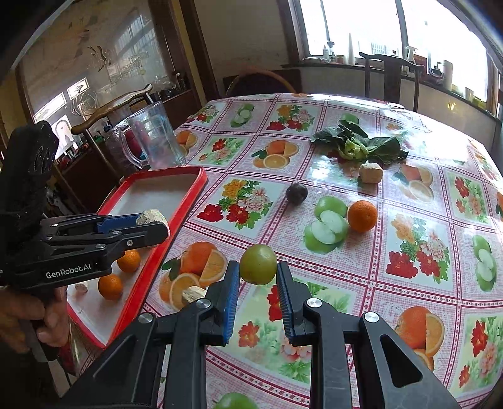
| the dark round fruit at (295, 192) distance from lens | 0.23 meters. |
| nearest pick (the large orange at (362, 213), the green fruit at (257, 263)) | The green fruit. |
